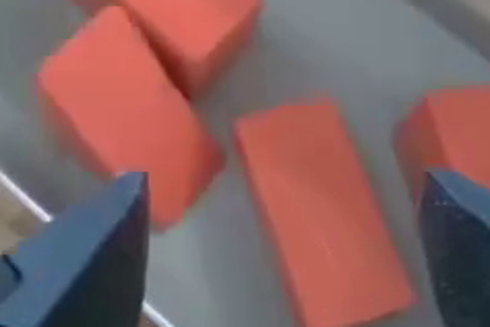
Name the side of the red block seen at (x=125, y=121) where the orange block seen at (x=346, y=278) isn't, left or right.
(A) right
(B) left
B
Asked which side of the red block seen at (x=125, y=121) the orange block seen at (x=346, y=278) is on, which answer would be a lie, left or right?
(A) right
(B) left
B
